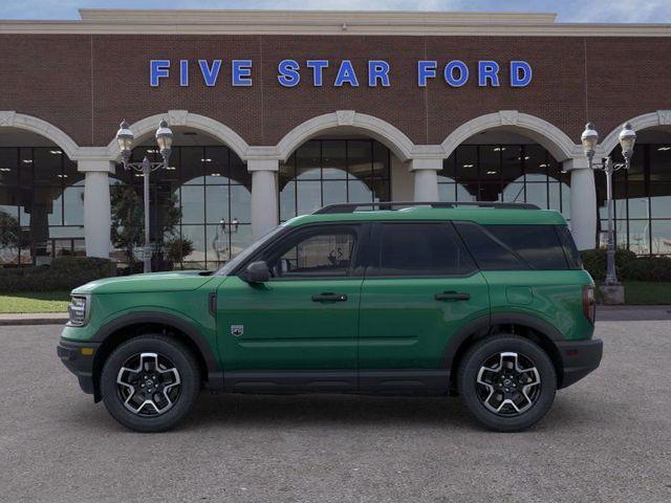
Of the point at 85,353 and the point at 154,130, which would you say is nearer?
the point at 85,353

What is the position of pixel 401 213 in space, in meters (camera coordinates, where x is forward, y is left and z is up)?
(5.52, -0.60, 0.35)

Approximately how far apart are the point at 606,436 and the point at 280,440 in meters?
2.77

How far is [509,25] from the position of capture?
78.7 feet

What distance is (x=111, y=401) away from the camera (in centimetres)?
520

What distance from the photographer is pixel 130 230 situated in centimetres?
2891

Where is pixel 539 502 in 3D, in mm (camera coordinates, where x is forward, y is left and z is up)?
(3719, -1261, -1553)

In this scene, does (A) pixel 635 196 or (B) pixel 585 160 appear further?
(A) pixel 635 196

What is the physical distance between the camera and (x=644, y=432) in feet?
17.2

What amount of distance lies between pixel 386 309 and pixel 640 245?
30.9 meters

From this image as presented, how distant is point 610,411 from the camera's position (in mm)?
5984

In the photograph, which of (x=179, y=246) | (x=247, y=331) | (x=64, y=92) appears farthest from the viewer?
(x=179, y=246)

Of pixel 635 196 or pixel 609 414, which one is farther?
pixel 635 196

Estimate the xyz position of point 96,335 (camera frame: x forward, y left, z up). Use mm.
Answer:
(5227, 2073, -734)

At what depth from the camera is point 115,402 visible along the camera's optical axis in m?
5.20

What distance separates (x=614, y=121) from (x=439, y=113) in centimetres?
705

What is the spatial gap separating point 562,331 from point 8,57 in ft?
79.2

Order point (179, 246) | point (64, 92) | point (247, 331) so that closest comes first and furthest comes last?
point (247, 331), point (64, 92), point (179, 246)

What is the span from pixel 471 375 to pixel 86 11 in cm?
2869

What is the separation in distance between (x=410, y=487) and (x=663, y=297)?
17048 mm

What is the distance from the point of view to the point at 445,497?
150 inches

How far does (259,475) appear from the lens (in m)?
4.20

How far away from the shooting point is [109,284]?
17.6 feet
